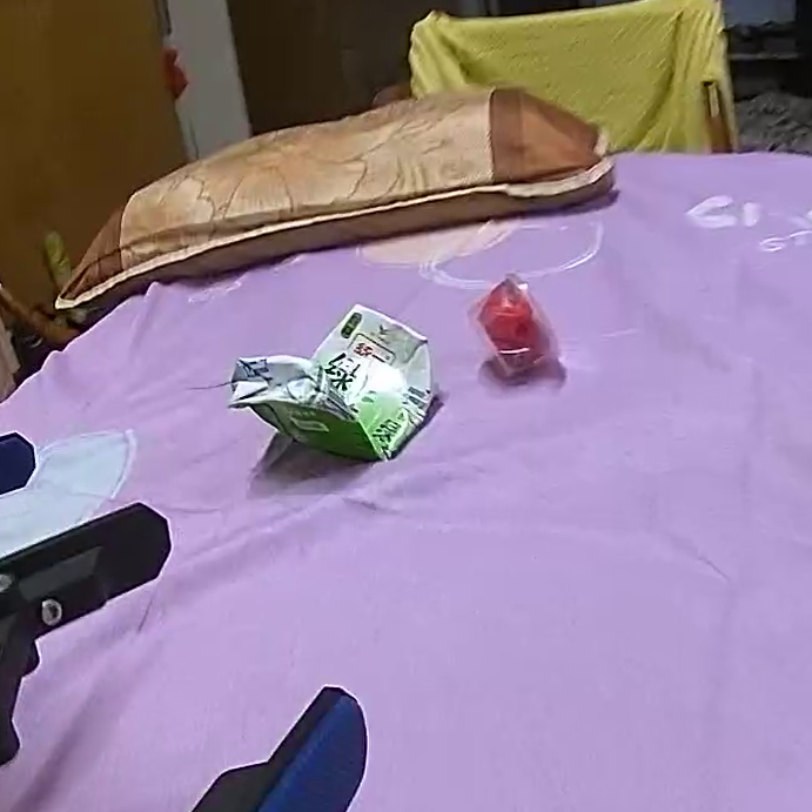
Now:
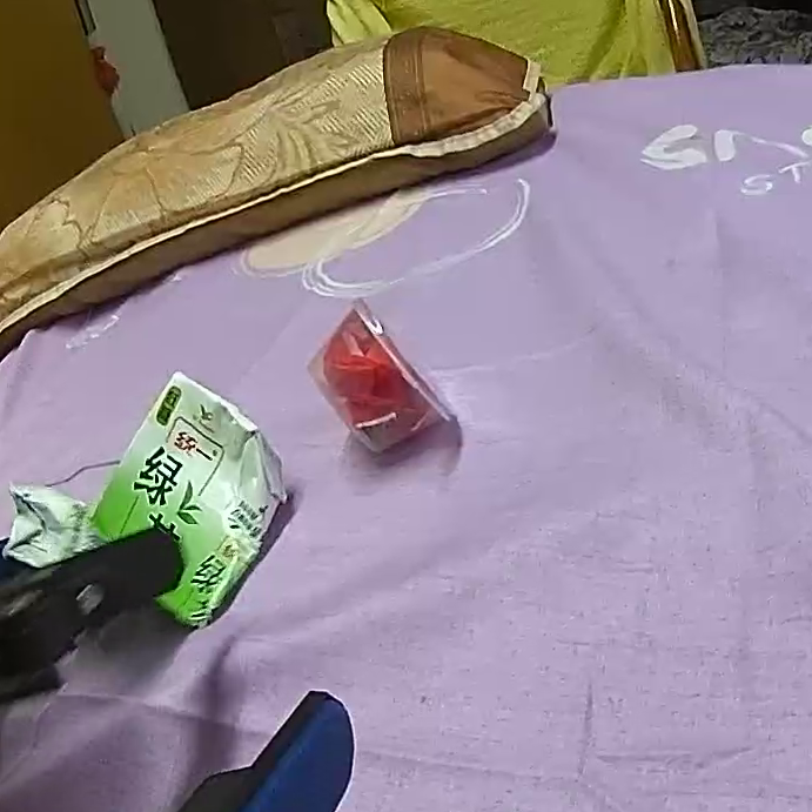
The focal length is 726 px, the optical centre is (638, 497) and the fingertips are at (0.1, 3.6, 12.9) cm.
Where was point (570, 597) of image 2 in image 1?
[632, 452]
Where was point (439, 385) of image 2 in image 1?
[544, 344]
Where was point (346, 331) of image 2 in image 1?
[500, 291]
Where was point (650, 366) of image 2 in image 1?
[689, 341]
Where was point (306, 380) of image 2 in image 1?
[459, 324]
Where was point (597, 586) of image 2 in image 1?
[650, 446]
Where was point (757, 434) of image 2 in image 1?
[760, 377]
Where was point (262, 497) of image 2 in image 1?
[427, 384]
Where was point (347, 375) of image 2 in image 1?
[497, 319]
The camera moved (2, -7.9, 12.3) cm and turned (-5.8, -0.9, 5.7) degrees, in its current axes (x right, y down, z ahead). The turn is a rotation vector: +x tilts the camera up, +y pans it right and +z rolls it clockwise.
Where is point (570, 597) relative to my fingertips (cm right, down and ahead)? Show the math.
Same point in image 1: (632, 452)
Lens distortion: small
Corrected for the turn = (632, 452) rotated by (5.8, 0.9, -5.7) degrees = (635, 378)
Parallax in y = 378 - 597 = -219 px
Pixels from centre = 378 - 497 = -119 px
Depth = (focal length * move down - pixels from centre * move ahead) / parallax = (726 * (-7.9) - (-119) * 12.3) / (-219) = (-5735.4 - (-1463.7)) / (-219) = -4271.7 / (-219) = 19.5 cm
Right of the camera = (x - centre x) * depth / focal length = (570 - 638) * 19.5 / 726 = -1.8 cm
Down from the camera = (y - centre y) * depth / focal length = (597 - 497) * 19.5 / 726 = 2.7 cm
From the fingertips = (right, down, depth) - fingertips = (-1.8, 2.7, 19.5) - (0.1, 3.6, 12.9) = (-1.9, -0.9, 6.6) cm
Would the fingertips close on that exact spot? no
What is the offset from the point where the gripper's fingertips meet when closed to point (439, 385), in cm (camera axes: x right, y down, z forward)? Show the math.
Same point in image 1: (544, 344)
Lens distortion: small
Corrected for the turn = (544, 344) rotated by (5.8, 0.9, -5.7) degrees = (534, 276)
Parallax in y = 276 - 385 = -109 px
Pixels from centre = 276 - 497 = -221 px
Depth = (focal length * move down - pixels from centre * move ahead) / parallax = (726 * (-7.9) - (-221) * 12.3) / (-109) = (-5735.4 - (-2718.3)) / (-109) = -3017.1 / (-109) = 27.7 cm
Right of the camera ≈ -7.9 cm
Down from the camera ≈ -4.4 cm
From the fingertips = (right, down, depth) - fingertips = (-7.9, -4.4, 27.7) - (0.1, 3.6, 12.9) = (-8.0, -8.0, 14.8) cm
Would the fingertips close on that exact spot? no
